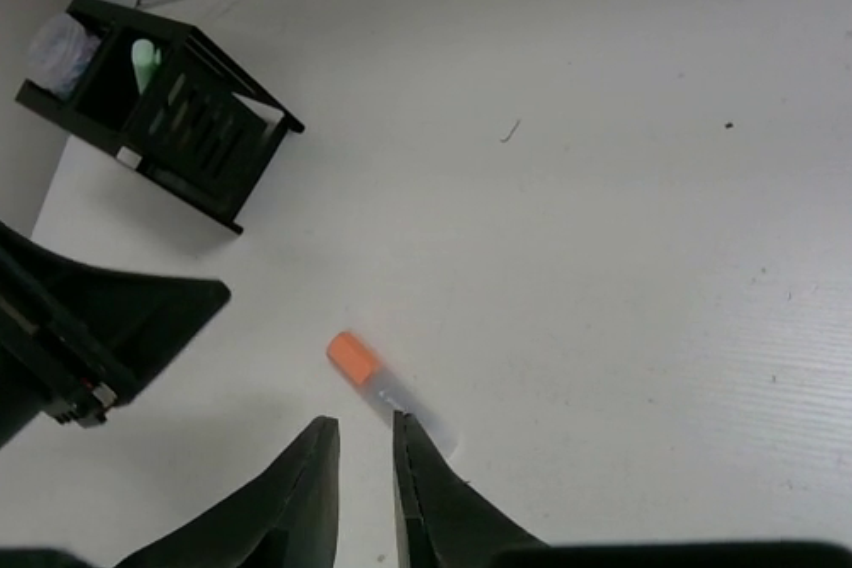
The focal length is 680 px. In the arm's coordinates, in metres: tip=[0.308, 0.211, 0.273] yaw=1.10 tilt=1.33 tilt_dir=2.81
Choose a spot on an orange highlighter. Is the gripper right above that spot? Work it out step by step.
Orange highlighter: pixel (383, 391)
Where the gripper would land: (621, 546)
Gap right in the image ~ -0.131 m
Gap up in the image ~ 0.104 m
Image right, in the arm's axes = (cos(yaw), sin(yaw)) = (cos(1.10), sin(1.10)) = (0.454, 0.891)
Image up, in the arm's axes = (-sin(yaw), cos(yaw)) = (-0.891, 0.454)
Move = gap right * image right + gap up * image up = -0.131 * (0.454, 0.891) + 0.104 * (-0.891, 0.454) = (-0.152, -0.070) m
Target = tip + move = (0.308, 0.211) + (-0.152, -0.070) = (0.156, 0.141) m
Length of the move = sqrt((-0.152)**2 + (-0.070)**2) = 0.167 m
Lined up (within 0.02 m)? 0.167 >= 0.02, so no
